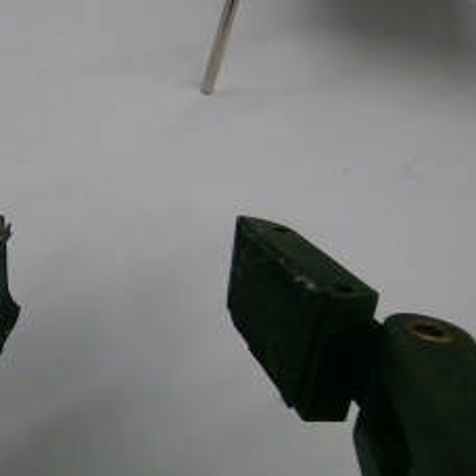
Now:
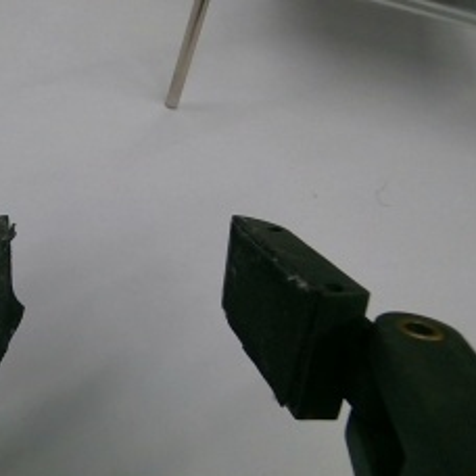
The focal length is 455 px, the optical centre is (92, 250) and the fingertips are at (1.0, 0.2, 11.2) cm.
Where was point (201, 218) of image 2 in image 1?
[223, 206]
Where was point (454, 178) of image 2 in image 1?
out of view
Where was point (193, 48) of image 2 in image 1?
[225, 41]
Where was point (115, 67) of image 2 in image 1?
[153, 59]
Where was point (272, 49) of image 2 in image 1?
[303, 39]
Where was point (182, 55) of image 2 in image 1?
[216, 47]
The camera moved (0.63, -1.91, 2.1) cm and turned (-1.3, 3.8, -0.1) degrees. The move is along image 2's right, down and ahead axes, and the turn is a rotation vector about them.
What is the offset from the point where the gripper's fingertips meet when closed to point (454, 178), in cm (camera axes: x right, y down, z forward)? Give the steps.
Same point in image 1: out of view, so can't triangulate
Estimated depth ~ 21.9 cm
Right of the camera ~ 17.6 cm
Down from the camera ~ -3.5 cm
Offset = (right, down, depth) - fingertips = (17.6, -3.5, 21.9) - (1.0, 0.2, 11.2) = (16.6, -3.7, 10.7) cm
Would the fingertips close on that exact spot? no
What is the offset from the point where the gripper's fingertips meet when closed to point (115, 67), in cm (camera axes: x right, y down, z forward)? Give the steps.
Same point in image 1: (153, 59)
Lens distortion: small
Corrected for the turn = (153, 59) rotated by (1.3, -3.8, 0.1) degrees = (123, 48)
Disparity in y = 48 - 67 = -19 px
Pixels from centre = 48 - 250 = -202 px
Depth = (focal length * move down - pixels from centre * move ahead) / disparity = (455 * (-1.91) - (-202) * 2.1) / (-19) = (-869.05 - (-424.2)) / (-19) = -444.85 / (-19) = 23.4 cm
Right of the camera = (x - centre x) * depth / focal length = (115 - 92) * 23.4 / 455 = 1.2 cm
Down from the camera = (y - centre y) * depth / focal length = (67 - 250) * 23.4 / 455 = -9.4 cm
Offset = (right, down, depth) - fingertips = (1.2, -9.4, 23.4) - (1.0, 0.2, 11.2) = (0.2, -9.6, 12.2) cm
Would the fingertips close on that exact spot? no
